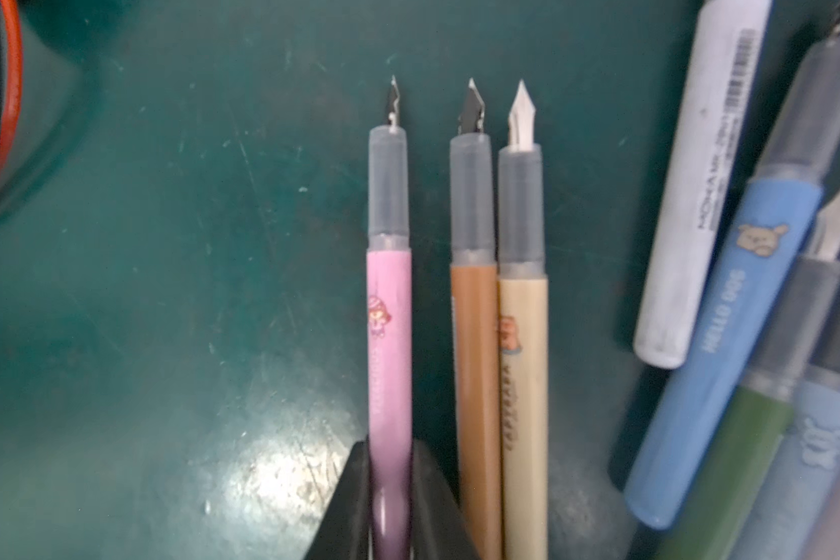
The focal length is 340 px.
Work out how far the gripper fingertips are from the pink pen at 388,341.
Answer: 35 millimetres
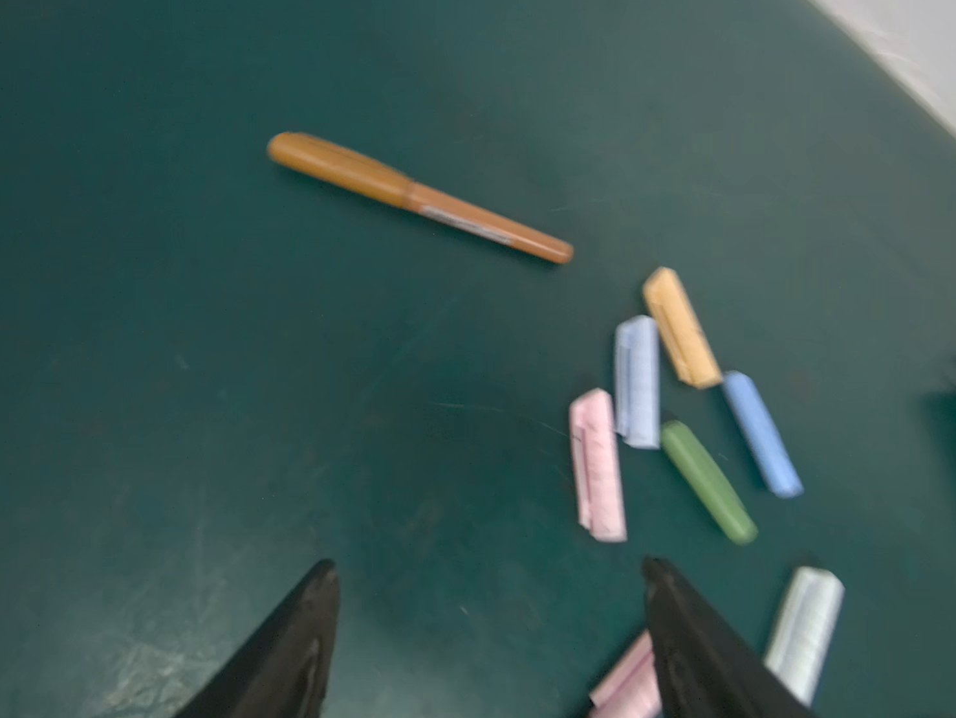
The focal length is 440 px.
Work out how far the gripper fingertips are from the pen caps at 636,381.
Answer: 133 millimetres
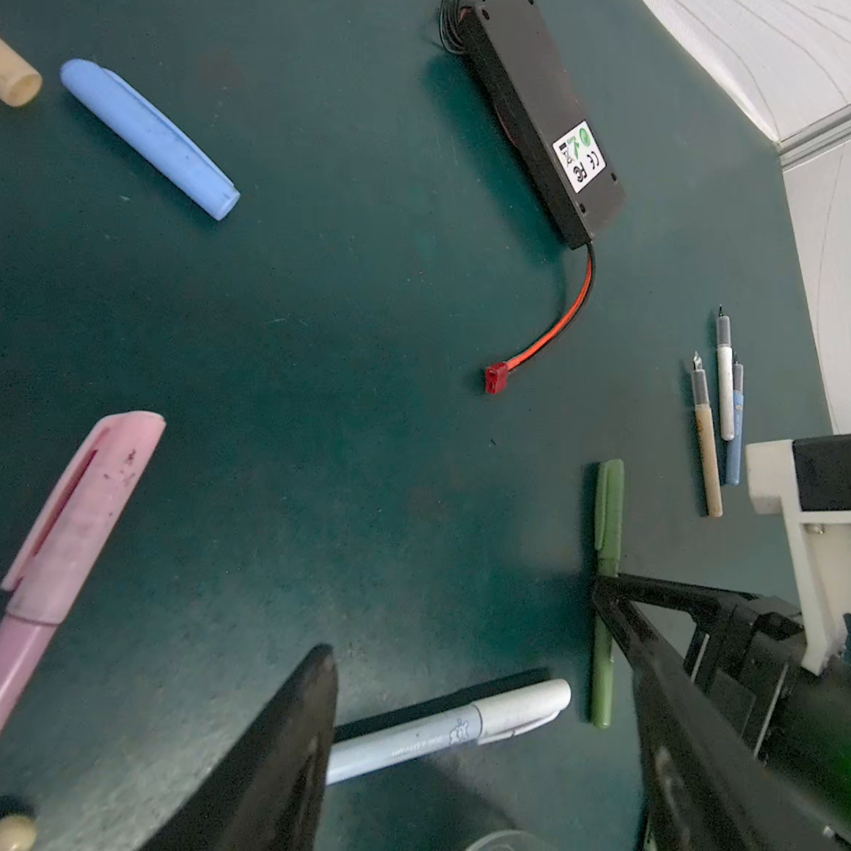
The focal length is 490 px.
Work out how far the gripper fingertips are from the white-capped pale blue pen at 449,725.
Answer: 132 millimetres
